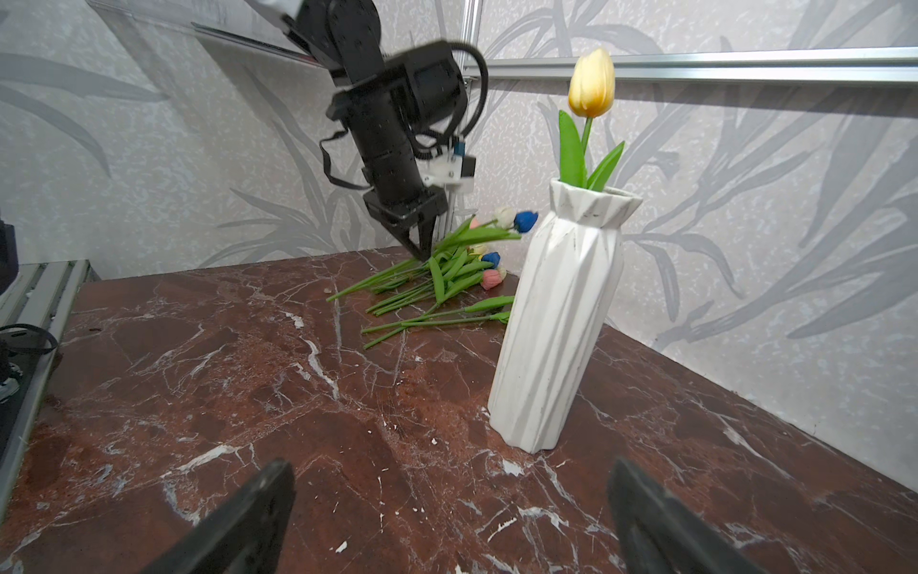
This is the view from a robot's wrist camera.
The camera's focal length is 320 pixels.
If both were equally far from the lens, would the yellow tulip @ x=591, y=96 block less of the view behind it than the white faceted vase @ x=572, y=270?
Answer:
yes
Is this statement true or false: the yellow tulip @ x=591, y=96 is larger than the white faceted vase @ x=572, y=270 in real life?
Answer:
false
